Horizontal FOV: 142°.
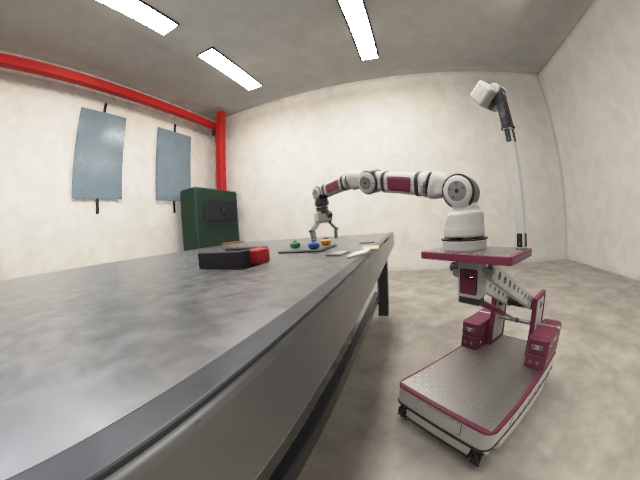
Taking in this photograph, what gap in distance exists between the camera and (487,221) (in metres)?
4.156

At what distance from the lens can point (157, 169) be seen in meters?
4.302

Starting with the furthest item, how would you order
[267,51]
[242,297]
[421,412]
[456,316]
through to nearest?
[267,51]
[456,316]
[421,412]
[242,297]

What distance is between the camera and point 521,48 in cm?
271.9

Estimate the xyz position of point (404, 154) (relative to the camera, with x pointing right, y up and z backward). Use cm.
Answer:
(161.8, 163.8, -458.2)

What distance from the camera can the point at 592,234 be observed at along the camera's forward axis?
2673 millimetres

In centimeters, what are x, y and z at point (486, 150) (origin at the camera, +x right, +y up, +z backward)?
(319.3, 171.6, -403.3)

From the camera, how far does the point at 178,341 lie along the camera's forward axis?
249 mm

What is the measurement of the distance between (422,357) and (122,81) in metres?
5.979

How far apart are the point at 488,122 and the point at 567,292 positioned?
11.536 ft

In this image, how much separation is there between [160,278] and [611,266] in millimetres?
5268

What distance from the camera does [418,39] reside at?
3.176 metres

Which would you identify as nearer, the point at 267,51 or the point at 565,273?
the point at 565,273

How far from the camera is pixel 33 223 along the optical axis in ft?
6.524

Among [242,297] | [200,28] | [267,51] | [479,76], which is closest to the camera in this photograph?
[242,297]

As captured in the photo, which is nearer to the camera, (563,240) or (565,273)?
(565,273)

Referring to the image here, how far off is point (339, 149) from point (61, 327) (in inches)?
204.81

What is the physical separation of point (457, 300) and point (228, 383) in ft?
10.016

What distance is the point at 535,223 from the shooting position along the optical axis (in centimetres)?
379.8

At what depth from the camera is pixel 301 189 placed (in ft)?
17.459

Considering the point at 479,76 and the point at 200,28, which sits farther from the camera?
the point at 479,76

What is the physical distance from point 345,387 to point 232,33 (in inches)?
177.02

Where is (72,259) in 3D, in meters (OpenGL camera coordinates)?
(-3.759, -0.296, -2.631)
